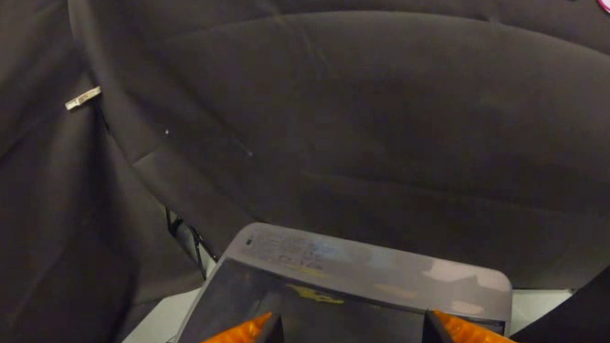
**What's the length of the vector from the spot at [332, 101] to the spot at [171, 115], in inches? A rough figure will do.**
18 inches

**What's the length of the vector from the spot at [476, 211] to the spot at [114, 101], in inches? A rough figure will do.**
40 inches

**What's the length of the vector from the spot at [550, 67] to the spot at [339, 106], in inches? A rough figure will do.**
15 inches

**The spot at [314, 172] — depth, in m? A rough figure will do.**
0.69 metres

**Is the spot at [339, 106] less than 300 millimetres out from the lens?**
no

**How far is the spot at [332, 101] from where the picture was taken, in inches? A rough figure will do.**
21 inches

